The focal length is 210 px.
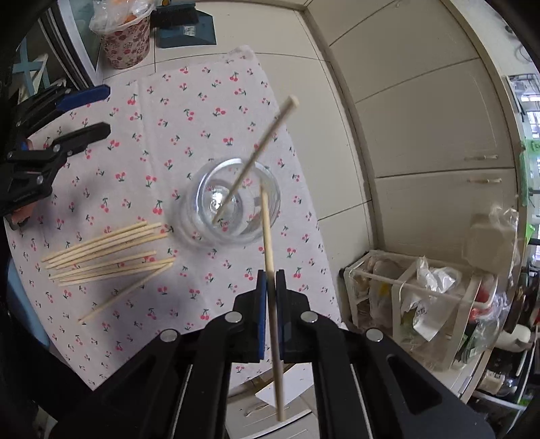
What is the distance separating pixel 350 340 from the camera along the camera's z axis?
6.8 centimetres

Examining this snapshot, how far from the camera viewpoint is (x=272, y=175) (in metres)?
0.29

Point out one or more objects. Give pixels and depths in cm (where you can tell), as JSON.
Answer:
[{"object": "counter", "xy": [209, 101], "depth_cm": 24.5}, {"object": "glass jar", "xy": [233, 206]}]

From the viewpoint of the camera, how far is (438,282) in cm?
52.5

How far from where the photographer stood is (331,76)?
33.74 inches

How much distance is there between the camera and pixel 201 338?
6.3cm

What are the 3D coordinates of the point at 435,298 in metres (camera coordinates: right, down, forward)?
(0.559, 0.245, 0.514)

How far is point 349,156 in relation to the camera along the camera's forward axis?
0.92m

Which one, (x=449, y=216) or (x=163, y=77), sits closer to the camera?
(x=163, y=77)

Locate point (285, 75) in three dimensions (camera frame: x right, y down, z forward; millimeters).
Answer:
(60, -688, 766)

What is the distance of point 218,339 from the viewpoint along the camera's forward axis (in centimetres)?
6.3

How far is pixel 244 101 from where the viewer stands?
265 millimetres

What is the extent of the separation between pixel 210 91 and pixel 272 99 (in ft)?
0.32

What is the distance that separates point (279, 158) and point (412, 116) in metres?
0.71

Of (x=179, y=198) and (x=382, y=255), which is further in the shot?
(x=382, y=255)

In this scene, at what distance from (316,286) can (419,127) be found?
74.4 cm

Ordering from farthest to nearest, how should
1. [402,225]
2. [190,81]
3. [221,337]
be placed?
1. [402,225]
2. [190,81]
3. [221,337]

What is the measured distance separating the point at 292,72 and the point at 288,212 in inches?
33.31
